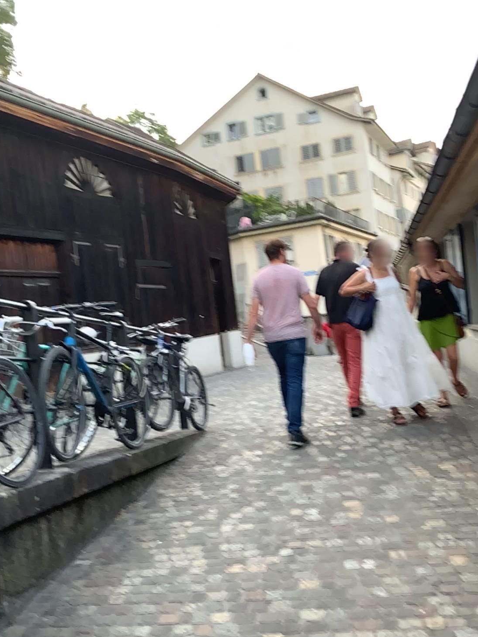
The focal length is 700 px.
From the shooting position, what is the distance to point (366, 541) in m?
3.76

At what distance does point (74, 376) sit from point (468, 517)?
2.62 m

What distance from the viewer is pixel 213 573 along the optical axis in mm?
3597

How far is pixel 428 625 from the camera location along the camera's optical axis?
9.20 ft

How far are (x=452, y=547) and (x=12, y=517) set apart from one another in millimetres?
2193

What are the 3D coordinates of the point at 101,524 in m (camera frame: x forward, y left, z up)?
(4.50, 0.87, -1.31)

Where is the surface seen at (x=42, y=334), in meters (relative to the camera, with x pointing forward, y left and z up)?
(4.26, 1.18, -0.10)

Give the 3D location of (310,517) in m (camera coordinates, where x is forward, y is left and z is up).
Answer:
(4.23, -0.44, -1.20)

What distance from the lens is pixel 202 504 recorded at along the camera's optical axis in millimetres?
4718

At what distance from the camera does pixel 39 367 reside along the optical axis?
417 centimetres

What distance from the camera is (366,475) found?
4943 mm

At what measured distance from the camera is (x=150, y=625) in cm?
312

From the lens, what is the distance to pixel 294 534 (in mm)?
3997

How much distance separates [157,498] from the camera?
4.96m
